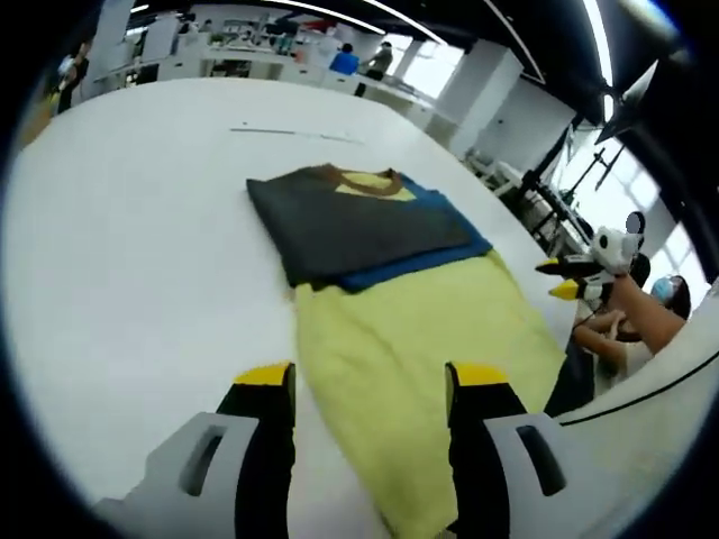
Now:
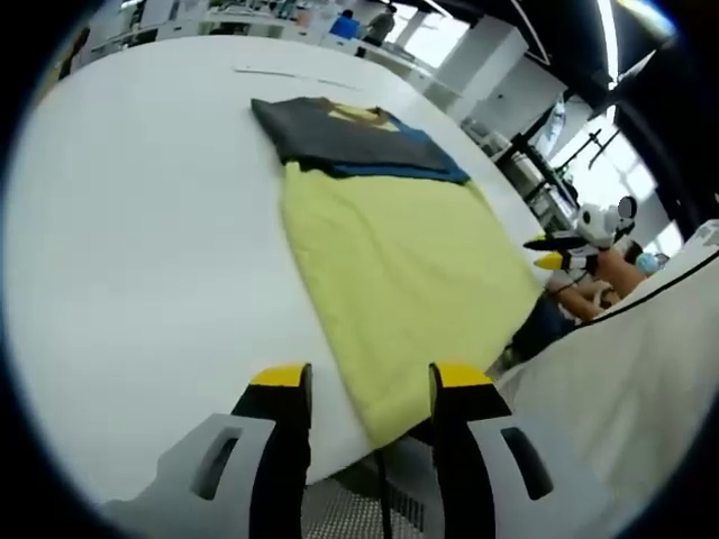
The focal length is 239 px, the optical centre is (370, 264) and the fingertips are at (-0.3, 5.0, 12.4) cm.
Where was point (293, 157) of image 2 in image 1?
[303, 278]
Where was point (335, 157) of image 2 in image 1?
[348, 266]
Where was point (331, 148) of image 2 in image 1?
[343, 252]
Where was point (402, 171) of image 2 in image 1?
[422, 260]
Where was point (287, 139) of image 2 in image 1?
[291, 245]
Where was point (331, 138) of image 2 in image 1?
[343, 232]
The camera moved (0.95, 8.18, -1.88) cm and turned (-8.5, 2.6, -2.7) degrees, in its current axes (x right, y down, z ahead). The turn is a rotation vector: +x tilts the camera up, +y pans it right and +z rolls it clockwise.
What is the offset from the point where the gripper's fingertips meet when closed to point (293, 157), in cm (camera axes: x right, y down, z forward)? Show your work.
Match in image 1: (303, 278)
Lens distortion: too large to triangulate
Estimated depth ≈ 20.7 cm
Right of the camera ≈ -7.4 cm
Down from the camera ≈ -10.4 cm
Offset = (right, down, depth) - fingertips = (-7.4, -10.4, 20.7) - (-0.3, 5.0, 12.4) = (-7.1, -15.4, 8.3) cm
Would closing now pinch that exact spot? no
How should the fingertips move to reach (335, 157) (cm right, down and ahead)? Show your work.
Match in image 1: (348, 266)
Lens distortion: too large to triangulate
Estimated depth ≈ 23.5 cm
Right of the camera ≈ -3.7 cm
Down from the camera ≈ -11.4 cm
Offset = (right, down, depth) - fingertips = (-3.7, -11.4, 23.5) - (-0.3, 5.0, 12.4) = (-3.4, -16.4, 11.1) cm
Would closing now pinch that exact spot? no
